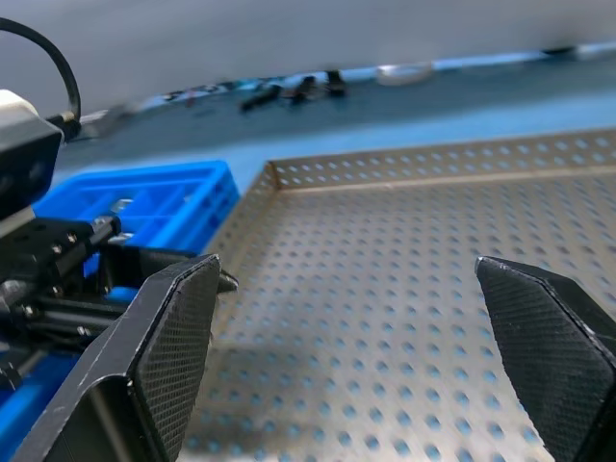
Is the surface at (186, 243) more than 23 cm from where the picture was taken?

Yes.

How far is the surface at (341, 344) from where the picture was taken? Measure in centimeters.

24.9 cm.

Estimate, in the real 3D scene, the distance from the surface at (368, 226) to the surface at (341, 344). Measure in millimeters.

128 mm.

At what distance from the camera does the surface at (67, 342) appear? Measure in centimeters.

16.6 cm.

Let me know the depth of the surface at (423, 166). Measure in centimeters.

37.8 cm.

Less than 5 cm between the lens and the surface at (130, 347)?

No.

